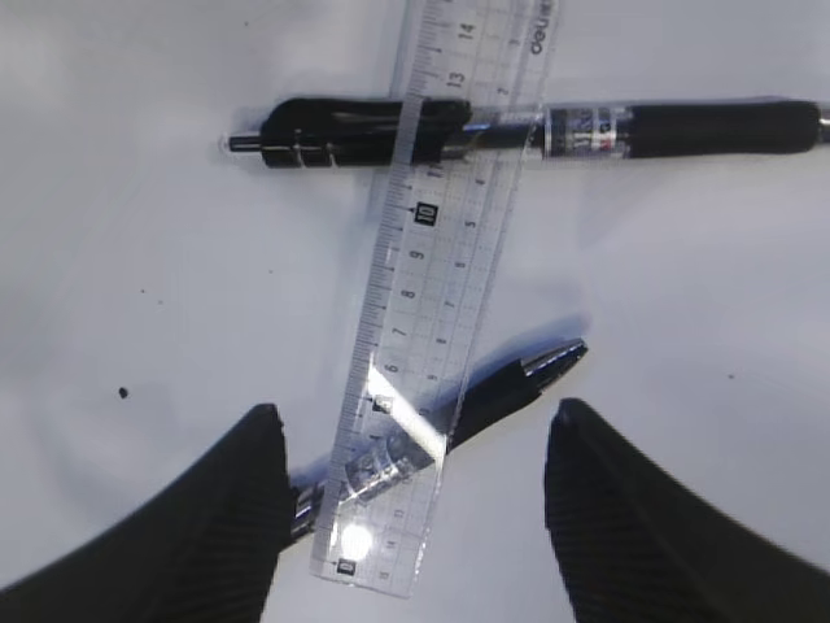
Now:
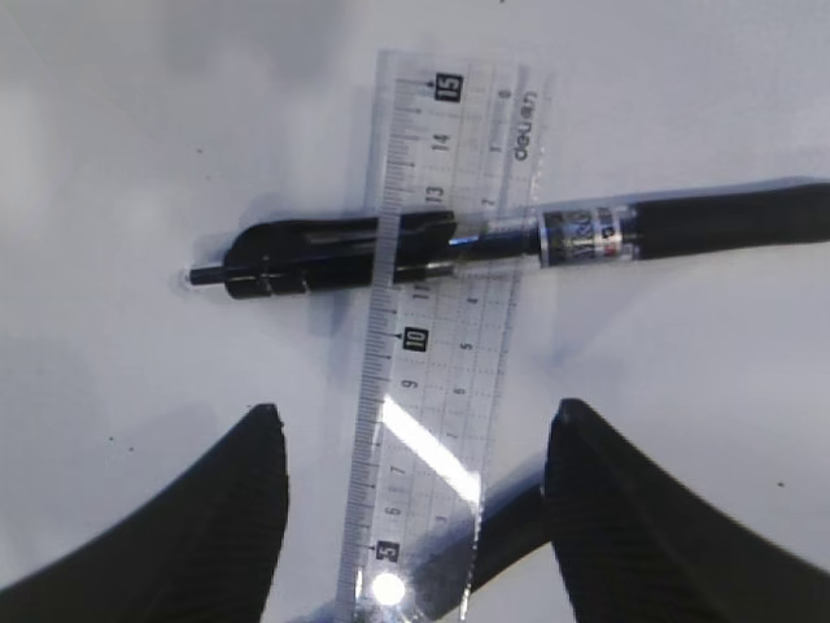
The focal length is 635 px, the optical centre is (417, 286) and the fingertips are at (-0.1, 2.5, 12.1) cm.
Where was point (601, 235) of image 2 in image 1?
[598, 131]
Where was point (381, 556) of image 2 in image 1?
[378, 407]
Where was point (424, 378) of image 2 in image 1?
[430, 250]
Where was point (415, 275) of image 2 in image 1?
[431, 158]
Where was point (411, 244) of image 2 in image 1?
[429, 129]
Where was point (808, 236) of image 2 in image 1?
[781, 147]
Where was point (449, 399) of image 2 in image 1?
[450, 271]
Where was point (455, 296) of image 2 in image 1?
[465, 177]
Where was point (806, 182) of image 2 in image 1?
[782, 99]
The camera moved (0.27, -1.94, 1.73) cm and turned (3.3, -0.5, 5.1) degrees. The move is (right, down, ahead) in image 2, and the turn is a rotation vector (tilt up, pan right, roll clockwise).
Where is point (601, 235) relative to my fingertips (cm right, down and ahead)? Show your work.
Match in image 1: (598, 131)
Lens distortion: small
Without the rotation = (598, 131) rotated by (-3.3, 0.5, -5.1) degrees = (589, 153)
Parallax in y = 153 − 235 = -82 px
Pixels from centre = 153 − 286 = -133 px
Depth = (focal length × move down − pixels from centre × move ahead) ÷ parallax = (635 × (-1.94) − (-133) × 1.73) ÷ (-82) = (-1231.9 − (-230.09)) ÷ (-82) = -1001.81 ÷ (-82) = 12.2 cm
Right of the camera = (x − centre x) × depth ÷ focal length = (601 − 417) × 12.2 ÷ 635 = 3.5 cm
Down from the camera = (y − centre y) × depth ÷ focal length = (235 − 286) × 12.2 ÷ 635 = -1.0 cm
Offset = (right, down, depth) − fingertips = (3.5, -1.0, 12.2) − (-0.1, 2.5, 12.1) = (3.6, -3.5, 0.1) cm
Between the fingers? no
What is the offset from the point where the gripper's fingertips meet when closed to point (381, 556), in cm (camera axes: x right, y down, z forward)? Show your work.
Match in image 1: (378, 407)
Lens distortion: small
Without the rotation = (378, 407) rotated by (-3.3, 0.5, -5.1) degrees = (396, 448)
Parallax in y = 448 − 556 = -108 px
Pixels from centre = 448 − 286 = 162 px
Depth = (focal length × move down − pixels from centre × move ahead) ÷ parallax = (635 × (-1.94) − 162 × 1.73) ÷ (-108) = (-1231.9 − 280.26) ÷ (-108) = -1512.16 ÷ (-108) = 14.0 cm
Right of the camera = (x − centre x) × depth ÷ focal length = (381 − 417) × 14.0 ÷ 635 = -0.8 cm
Down from the camera = (y − centre y) × depth ÷ focal length = (556 − 286) × 14.0 ÷ 635 = 6.0 cm
Offset = (right, down, depth) − fingertips = (-0.8, 6.0, 14.0) − (-0.1, 2.5, 12.1) = (-0.7, 3.5, 1.9) cm
Between the fingers? no
